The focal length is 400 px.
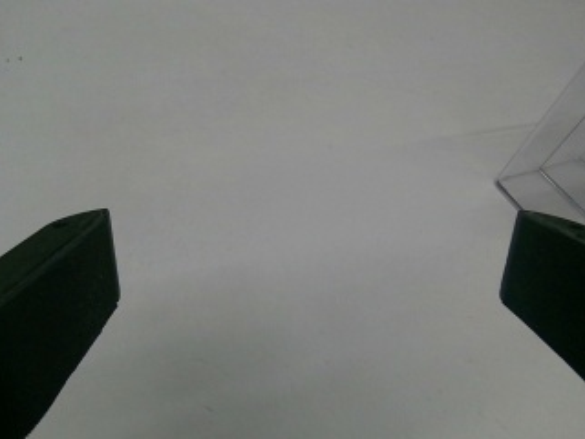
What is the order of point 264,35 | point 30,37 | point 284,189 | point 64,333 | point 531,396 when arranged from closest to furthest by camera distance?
1. point 64,333
2. point 531,396
3. point 284,189
4. point 30,37
5. point 264,35

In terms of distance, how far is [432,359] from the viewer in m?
0.179

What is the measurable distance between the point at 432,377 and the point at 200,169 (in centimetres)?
16.1

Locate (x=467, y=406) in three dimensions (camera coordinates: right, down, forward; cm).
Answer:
(7.4, 7.9, 16.9)

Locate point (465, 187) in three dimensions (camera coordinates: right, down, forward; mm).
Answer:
(110, -20, 255)

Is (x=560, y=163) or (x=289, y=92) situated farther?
(x=289, y=92)

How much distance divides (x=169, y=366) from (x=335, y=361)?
0.070m

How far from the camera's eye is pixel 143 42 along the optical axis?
30.0 cm

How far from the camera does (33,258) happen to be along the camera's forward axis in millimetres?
68

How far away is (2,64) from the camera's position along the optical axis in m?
0.258

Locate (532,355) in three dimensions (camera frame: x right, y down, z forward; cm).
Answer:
(11.3, 6.4, 18.9)

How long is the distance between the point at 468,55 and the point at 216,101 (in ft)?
0.803

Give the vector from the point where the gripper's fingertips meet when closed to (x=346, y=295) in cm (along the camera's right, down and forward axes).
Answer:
(1.9, 3.0, 8.0)

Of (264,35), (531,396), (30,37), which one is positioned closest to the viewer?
(531,396)

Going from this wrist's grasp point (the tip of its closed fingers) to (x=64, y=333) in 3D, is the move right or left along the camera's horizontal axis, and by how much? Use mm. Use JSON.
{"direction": "left", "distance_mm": 50}

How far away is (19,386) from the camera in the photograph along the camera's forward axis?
2.39 inches

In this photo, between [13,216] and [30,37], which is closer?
[13,216]

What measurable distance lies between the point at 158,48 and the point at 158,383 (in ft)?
0.815

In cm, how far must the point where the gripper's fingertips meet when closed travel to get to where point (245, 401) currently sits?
8.3

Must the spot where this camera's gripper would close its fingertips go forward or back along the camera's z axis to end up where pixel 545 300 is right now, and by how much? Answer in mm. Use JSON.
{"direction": "back", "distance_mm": 28}

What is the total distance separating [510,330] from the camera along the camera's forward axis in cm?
19.5

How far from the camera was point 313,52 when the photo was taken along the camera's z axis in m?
0.329

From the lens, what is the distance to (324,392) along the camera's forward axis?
0.535 feet

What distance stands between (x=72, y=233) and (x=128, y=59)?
251 millimetres

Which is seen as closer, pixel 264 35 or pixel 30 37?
pixel 30 37

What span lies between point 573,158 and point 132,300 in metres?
0.246

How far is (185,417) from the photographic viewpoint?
0.487 ft
